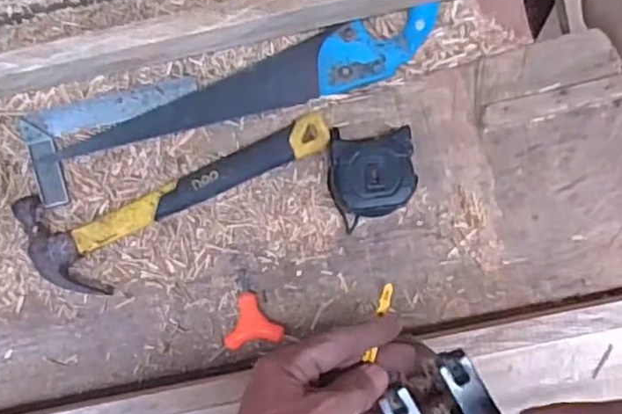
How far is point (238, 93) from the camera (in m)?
0.667
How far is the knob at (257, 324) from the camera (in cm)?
65.1
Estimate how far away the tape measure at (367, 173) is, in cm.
64.4
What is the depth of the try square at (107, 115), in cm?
66.9
